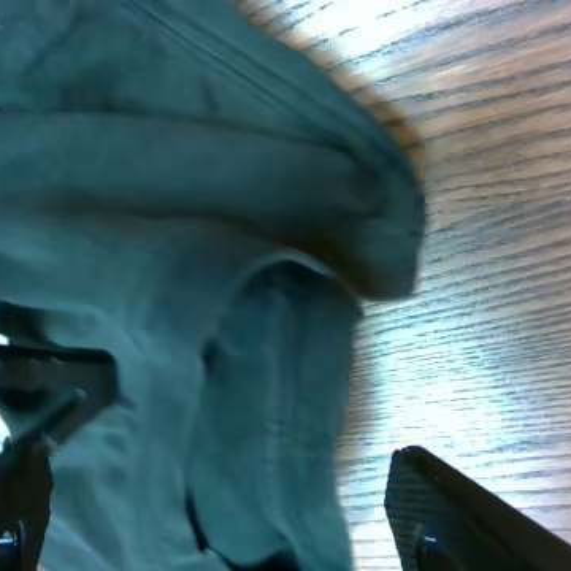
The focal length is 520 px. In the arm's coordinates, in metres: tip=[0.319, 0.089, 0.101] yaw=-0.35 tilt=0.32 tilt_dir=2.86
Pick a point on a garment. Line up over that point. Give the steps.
Garment: pixel (149, 184)
Going straight down, the gripper lands at: (308, 268)
Error right in the picture ~ -0.060 m
Error up in the picture ~ 0.023 m
Picture right, in the arm's axes = (cos(yaw), sin(yaw)) = (cos(-0.35), sin(-0.35)) = (0.939, -0.343)
Picture up, in the arm's axes = (-sin(yaw), cos(yaw)) = (0.343, 0.939)
Move = error right * picture right + error up * picture up = -0.060 * (0.939, -0.343) + 0.023 * (0.343, 0.939) = (-0.048, 0.042) m
Target = tip + move = (0.319, 0.089) + (-0.048, 0.042) = (0.271, 0.131) m
Distance to move = sqrt((-0.048)**2 + 0.042**2) = 0.064 m
Lined up before moving (within 0.02 m)? 0.064 >= 0.02, so no
